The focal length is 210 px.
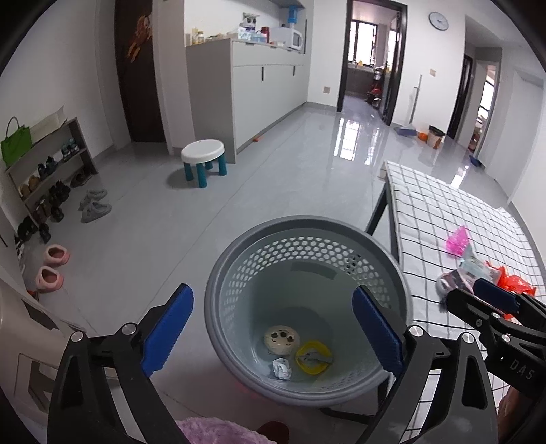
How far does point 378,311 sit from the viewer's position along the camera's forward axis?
8.2 cm

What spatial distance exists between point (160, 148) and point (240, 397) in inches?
75.28

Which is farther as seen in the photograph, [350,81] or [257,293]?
[350,81]

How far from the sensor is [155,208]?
1.03m

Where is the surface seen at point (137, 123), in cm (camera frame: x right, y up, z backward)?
(-141.4, 108.8, -163.4)

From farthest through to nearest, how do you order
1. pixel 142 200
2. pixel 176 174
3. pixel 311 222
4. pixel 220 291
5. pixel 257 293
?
pixel 176 174, pixel 142 200, pixel 257 293, pixel 311 222, pixel 220 291

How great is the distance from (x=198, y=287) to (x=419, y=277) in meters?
0.70

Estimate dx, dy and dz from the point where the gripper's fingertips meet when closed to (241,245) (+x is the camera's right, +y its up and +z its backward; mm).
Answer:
(-43, 12, -150)

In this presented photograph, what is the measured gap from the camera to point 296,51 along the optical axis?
162.7 centimetres

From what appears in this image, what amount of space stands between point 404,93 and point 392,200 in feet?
9.09

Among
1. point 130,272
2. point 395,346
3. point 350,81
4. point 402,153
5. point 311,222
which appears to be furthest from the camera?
point 350,81

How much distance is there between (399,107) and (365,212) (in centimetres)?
225.0

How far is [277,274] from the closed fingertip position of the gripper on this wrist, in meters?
0.25

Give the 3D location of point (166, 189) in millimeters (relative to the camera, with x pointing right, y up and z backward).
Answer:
(-655, 241, -1151)

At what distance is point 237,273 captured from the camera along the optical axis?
29.5 centimetres

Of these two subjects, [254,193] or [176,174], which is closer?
[254,193]

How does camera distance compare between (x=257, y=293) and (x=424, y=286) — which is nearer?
(x=424, y=286)

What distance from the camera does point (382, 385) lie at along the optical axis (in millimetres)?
171

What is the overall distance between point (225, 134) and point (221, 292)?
121.9 cm

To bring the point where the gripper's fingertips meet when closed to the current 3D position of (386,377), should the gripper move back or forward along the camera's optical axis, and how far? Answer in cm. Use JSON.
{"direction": "forward", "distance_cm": 2.6}

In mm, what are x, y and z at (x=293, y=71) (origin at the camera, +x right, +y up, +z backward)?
(212, 1674, -1773)

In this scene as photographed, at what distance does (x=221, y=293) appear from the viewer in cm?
24.5

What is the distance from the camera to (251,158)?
1418 millimetres

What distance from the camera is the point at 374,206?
43.80 inches

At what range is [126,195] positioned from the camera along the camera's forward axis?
1120 mm

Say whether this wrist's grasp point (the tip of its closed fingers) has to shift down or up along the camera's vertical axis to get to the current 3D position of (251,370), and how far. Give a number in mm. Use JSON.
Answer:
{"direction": "down", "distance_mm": 112}

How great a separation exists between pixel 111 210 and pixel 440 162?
3140mm
